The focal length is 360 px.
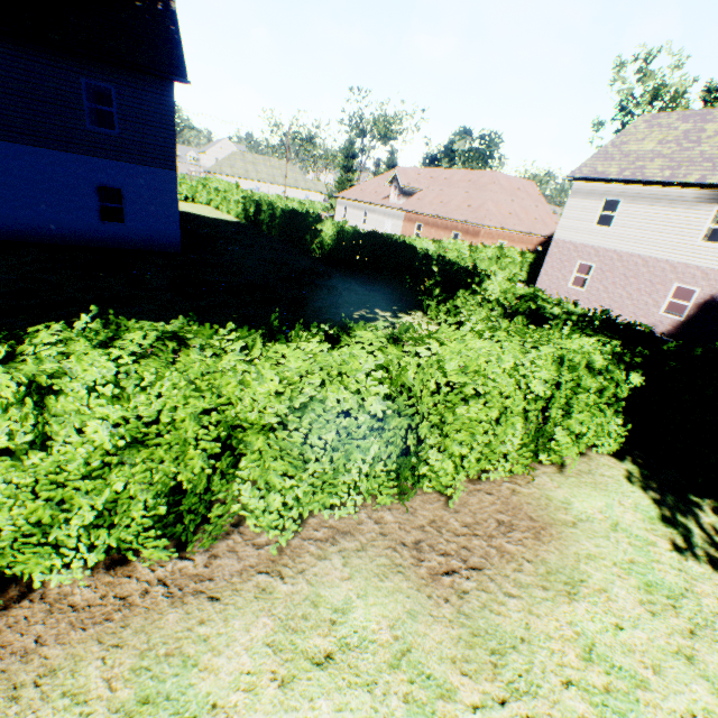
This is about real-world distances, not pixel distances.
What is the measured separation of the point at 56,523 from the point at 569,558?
572cm

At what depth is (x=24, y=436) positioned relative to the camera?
2631 millimetres

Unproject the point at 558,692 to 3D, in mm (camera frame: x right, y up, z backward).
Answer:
(1833, -3072, -3305)

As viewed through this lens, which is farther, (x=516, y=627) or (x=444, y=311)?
(x=444, y=311)

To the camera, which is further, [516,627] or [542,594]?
[542,594]

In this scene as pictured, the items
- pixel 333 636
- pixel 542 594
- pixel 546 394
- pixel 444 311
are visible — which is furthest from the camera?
pixel 444 311

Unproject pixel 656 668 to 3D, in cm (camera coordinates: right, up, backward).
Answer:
(302, -314, -364)

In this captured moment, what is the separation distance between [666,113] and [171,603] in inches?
1252

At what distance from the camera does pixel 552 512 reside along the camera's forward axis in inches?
214

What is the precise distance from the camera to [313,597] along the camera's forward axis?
3.71 meters

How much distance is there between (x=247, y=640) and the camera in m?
3.27

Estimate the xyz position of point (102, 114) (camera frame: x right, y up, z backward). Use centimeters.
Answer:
(-1494, 1422, -2092)

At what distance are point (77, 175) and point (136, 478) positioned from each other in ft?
54.9

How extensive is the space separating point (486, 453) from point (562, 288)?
21.3 meters

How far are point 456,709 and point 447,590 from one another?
105 centimetres

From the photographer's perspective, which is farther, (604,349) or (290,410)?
(604,349)

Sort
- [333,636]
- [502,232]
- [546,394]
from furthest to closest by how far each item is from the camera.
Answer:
[502,232], [546,394], [333,636]

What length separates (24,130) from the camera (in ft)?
42.9

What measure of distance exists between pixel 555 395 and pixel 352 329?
3.21 m

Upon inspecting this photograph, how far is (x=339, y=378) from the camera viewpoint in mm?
3754

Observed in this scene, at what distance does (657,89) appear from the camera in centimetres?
2797

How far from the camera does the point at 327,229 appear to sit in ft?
69.3

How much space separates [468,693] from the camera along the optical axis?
3182 mm
